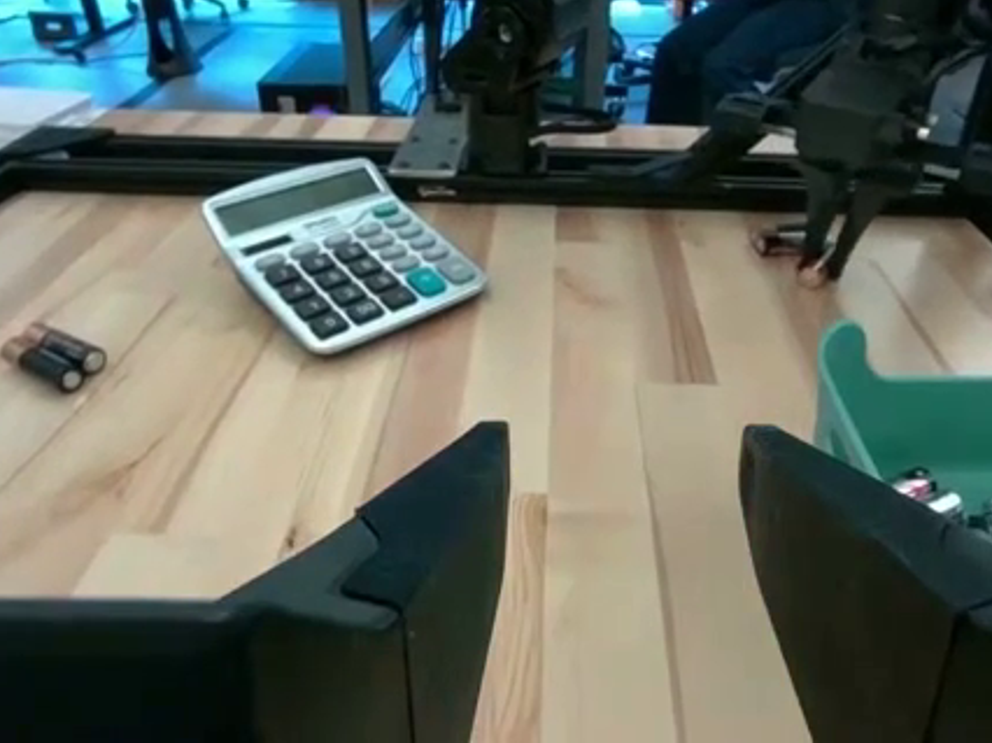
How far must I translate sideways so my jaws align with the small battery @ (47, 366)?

10.6 in to the left

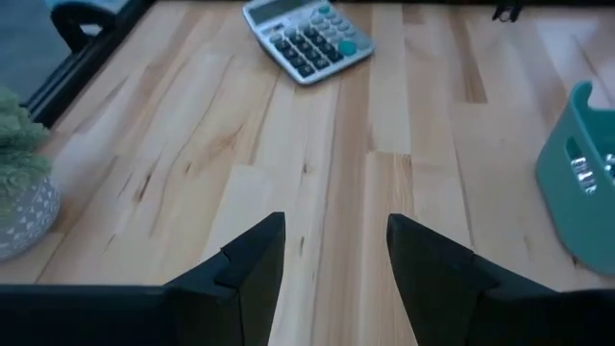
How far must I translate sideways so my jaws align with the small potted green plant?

9.2 in to the left

